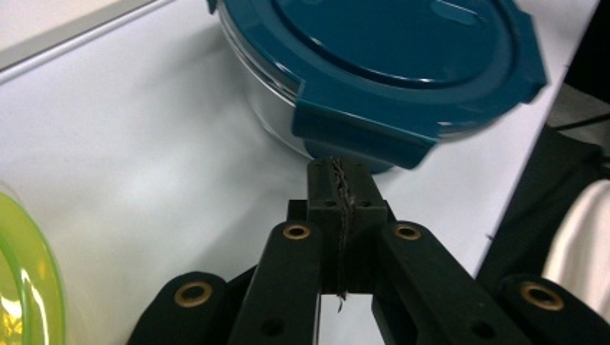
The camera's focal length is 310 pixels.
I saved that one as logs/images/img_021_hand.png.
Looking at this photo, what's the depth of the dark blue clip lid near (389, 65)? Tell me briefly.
Depth: 117 mm.
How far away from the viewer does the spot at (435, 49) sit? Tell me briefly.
The camera is 127 mm from the spot at (435, 49).
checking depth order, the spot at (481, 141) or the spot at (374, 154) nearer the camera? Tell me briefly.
the spot at (374, 154)
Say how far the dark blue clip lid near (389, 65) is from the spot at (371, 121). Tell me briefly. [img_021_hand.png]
My estimate is 27 mm.
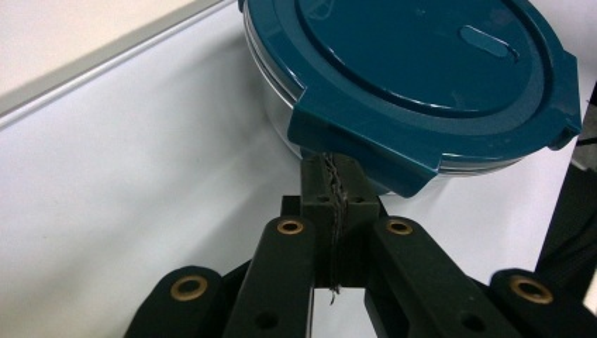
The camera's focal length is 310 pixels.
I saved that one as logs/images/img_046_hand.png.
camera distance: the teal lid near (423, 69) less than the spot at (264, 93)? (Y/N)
Y
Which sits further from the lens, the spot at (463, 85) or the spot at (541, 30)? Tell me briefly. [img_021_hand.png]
It would be the spot at (541, 30).
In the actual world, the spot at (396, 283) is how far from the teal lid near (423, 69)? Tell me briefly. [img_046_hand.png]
approx 86 mm
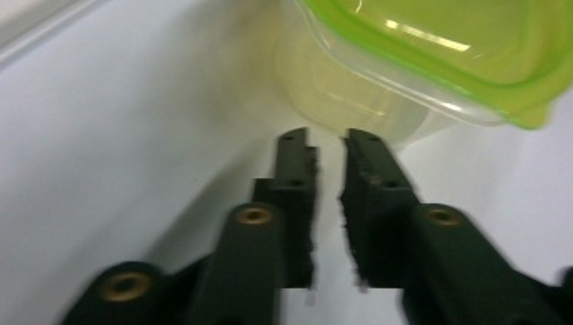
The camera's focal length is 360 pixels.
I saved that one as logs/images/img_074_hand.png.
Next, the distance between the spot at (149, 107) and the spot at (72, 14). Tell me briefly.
Approximately 48 mm.
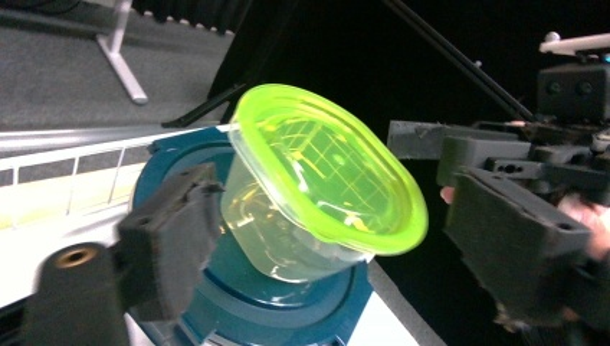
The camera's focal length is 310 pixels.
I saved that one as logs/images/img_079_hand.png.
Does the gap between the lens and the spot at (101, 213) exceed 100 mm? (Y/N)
Y
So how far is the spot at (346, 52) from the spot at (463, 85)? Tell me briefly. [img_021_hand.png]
Best guess: 50 mm.
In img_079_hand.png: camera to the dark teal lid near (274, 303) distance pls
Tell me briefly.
Approximately 151 mm.
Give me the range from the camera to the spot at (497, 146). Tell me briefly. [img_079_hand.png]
Estimated at 142 mm.
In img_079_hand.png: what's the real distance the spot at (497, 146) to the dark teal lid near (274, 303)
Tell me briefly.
Estimated: 128 mm.
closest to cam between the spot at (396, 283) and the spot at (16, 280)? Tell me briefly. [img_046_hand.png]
I'd say the spot at (396, 283).
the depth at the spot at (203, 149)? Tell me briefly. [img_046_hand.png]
160 mm, roughly.
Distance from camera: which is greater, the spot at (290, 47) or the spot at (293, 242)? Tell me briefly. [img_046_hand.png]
The spot at (290, 47) is the farther one.
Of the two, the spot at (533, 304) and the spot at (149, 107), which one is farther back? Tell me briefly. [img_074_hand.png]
The spot at (149, 107).
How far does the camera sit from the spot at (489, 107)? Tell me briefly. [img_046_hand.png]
The depth is 110 mm.
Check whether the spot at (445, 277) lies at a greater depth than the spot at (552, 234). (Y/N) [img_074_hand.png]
N
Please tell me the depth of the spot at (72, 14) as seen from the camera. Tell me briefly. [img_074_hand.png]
Its depth is about 135 mm.
